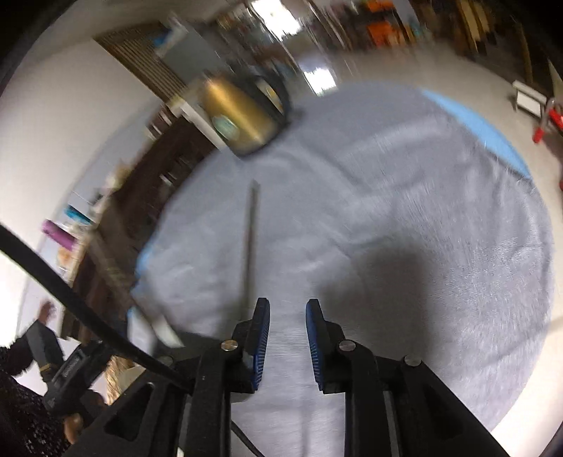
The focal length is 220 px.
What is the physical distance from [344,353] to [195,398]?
0.179 ft

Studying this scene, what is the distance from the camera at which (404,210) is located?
22.2 cm

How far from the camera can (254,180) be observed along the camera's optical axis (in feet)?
1.401

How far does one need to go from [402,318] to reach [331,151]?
28.8 cm

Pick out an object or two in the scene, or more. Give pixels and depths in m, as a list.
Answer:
- white utensil (165, 328): 0.357 m
- chopsticks (251, 246): 0.332 m

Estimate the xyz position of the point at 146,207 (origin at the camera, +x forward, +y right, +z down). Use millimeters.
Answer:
(605, -459, -134)

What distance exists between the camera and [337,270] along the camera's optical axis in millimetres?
235

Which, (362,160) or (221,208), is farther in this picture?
(221,208)

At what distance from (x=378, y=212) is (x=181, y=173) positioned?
78.0 cm

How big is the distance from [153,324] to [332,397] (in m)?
0.398

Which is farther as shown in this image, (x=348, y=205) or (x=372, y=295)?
(x=348, y=205)

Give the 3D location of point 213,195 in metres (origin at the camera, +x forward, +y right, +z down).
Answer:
(0.500, -0.175, -0.127)

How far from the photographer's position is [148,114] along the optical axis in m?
1.609

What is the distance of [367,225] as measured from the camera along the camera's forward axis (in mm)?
240

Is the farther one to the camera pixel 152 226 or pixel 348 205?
pixel 152 226

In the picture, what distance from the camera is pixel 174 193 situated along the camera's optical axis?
0.719 m

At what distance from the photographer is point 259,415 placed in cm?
19.0

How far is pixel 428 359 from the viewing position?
14.1cm
